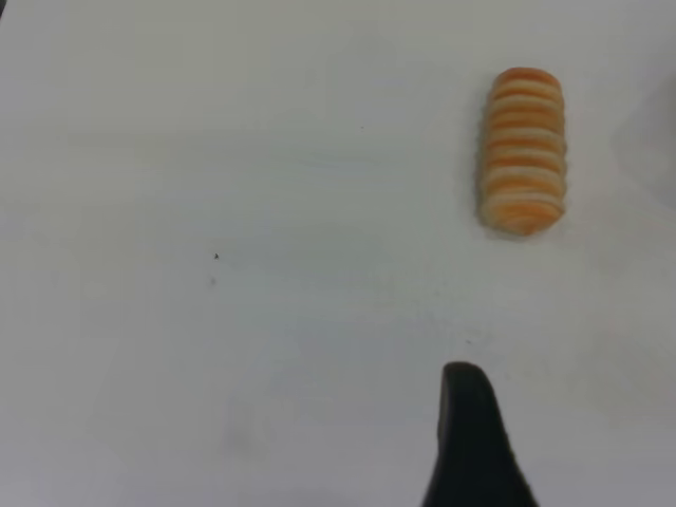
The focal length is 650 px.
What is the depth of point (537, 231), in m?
0.488
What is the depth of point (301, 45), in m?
0.565
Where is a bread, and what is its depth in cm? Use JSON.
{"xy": [524, 148], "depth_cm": 48.9}
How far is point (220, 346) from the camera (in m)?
0.452
